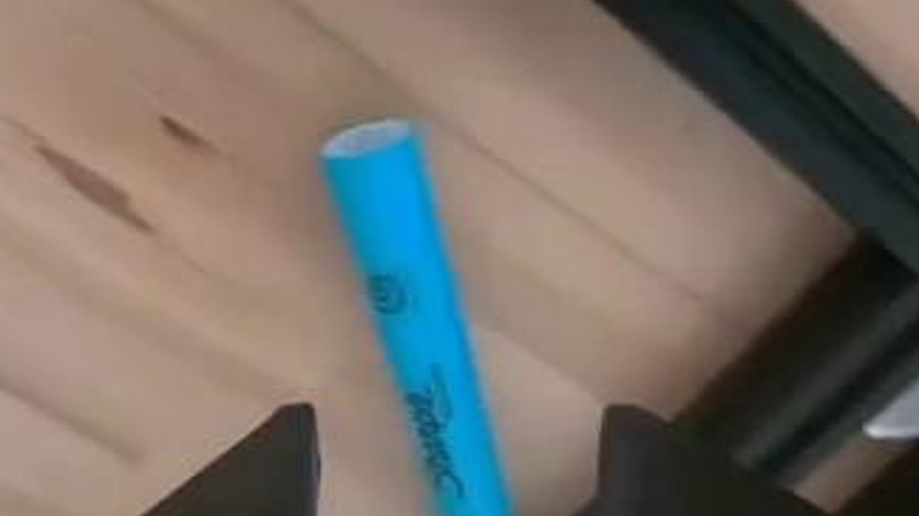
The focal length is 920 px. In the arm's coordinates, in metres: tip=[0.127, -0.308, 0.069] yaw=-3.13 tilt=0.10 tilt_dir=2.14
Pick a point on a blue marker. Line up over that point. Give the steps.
Blue marker: at (370, 160)
Where the gripper would land: (416, 244)
Gap right in the image ≈ -0.009 m
Gap up in the image ≈ 0.015 m
Image right, in the arm's axes = (cos(yaw), sin(yaw)) = (cos(-3.13), sin(-3.13)) = (-1.000, -0.012)
Image up, in the arm's axes = (-sin(yaw), cos(yaw)) = (0.012, -1.000)
Move = gap right × image right + gap up × image up = -0.009 × (-1.000, -0.012) + 0.015 × (0.012, -1.000) = (0.009, -0.015) m
Goal = tip + move = (0.127, -0.308) + (0.009, -0.015) = (0.136, -0.323) m
Length of the move = √(0.009² + (-0.015)²) = 0.017 m
Already lined up (within 0.02 m)? 0.017 < 0.02, so yes
